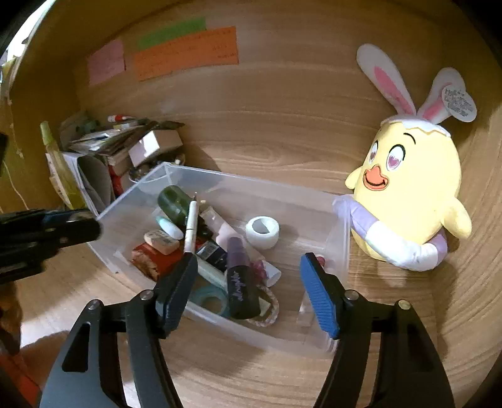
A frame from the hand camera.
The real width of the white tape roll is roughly 3.9 cm.
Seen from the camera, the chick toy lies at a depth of 13.6 cm.
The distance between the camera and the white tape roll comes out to 24.2 cm.
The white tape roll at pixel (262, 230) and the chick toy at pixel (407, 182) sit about 17.7 cm from each other.
